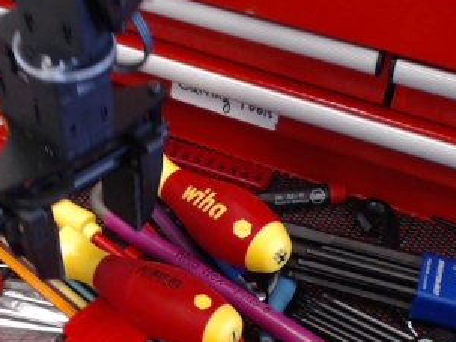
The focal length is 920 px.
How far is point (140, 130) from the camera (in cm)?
40.9
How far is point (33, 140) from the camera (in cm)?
38.4
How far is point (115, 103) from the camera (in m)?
0.402
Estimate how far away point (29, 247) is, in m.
0.388
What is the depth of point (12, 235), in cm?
39.0
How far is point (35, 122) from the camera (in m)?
0.375
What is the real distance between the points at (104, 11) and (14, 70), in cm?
5.1
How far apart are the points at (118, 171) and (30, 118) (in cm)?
6.5
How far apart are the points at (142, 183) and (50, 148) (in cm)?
5.6
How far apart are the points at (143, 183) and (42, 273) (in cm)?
6.2
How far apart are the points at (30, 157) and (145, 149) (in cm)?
5.5
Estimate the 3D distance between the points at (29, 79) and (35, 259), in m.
0.085
